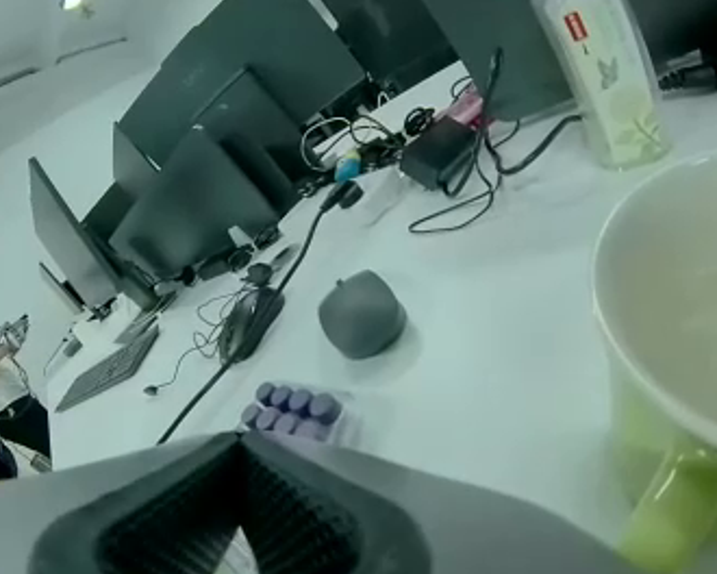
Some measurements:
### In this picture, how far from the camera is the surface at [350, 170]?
517 millimetres.

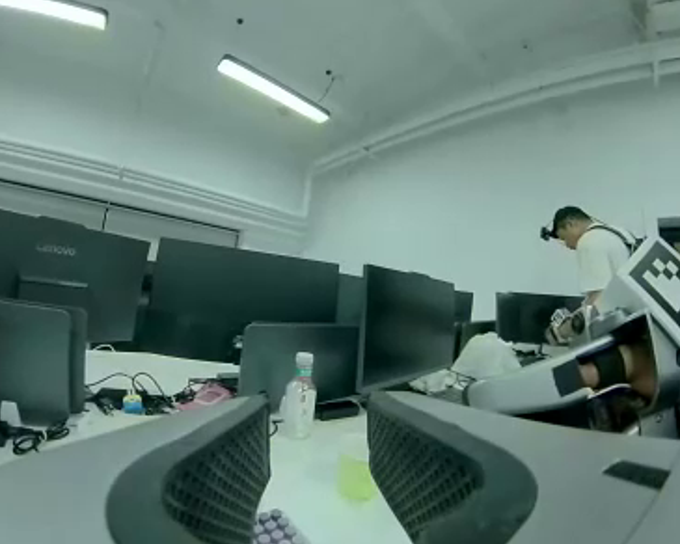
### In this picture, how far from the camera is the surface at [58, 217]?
2342 millimetres.

